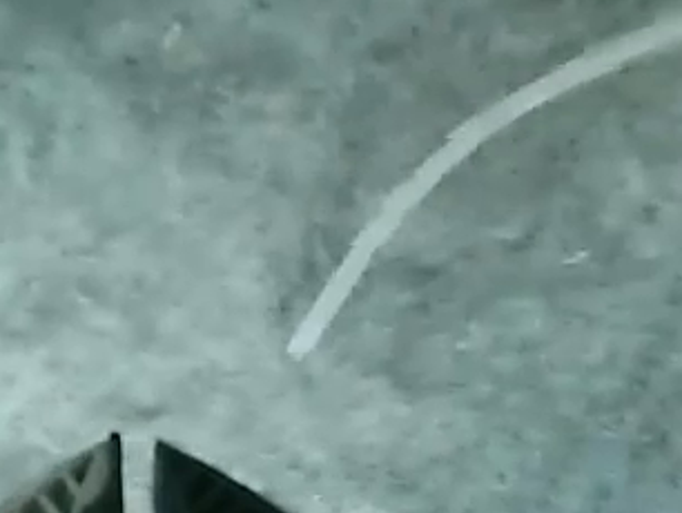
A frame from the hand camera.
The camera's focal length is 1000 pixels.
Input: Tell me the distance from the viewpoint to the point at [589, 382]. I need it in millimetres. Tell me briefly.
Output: Depth: 180 millimetres.
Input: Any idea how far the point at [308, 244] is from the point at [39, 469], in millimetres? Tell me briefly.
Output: Approximately 62 millimetres.
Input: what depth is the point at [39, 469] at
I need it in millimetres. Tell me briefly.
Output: Looks like 168 millimetres.
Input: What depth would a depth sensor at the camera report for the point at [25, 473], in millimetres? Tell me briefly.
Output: It's 168 millimetres away.
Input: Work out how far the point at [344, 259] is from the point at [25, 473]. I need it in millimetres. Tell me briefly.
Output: approx 67 millimetres
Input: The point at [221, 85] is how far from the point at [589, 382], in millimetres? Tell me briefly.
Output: approx 83 millimetres
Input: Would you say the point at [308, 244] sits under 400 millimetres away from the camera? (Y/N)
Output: Y.
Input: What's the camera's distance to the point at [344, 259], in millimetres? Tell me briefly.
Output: Roughly 161 millimetres.
